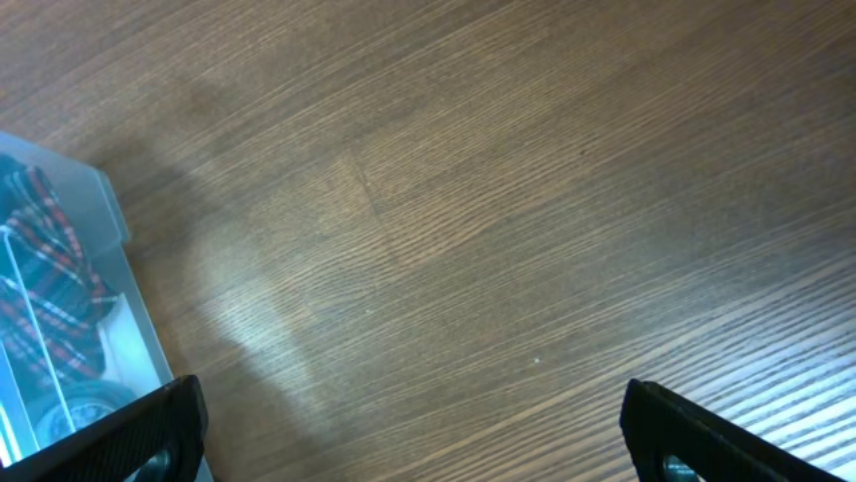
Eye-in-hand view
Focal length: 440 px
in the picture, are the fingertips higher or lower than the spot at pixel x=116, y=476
Higher.

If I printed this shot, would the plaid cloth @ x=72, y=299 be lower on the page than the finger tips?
No.

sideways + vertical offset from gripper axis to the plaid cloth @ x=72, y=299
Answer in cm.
23 cm to the left, 8 cm down.

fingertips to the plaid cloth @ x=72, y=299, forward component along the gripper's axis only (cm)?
16 cm.

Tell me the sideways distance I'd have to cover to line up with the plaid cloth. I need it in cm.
23 cm to the left.

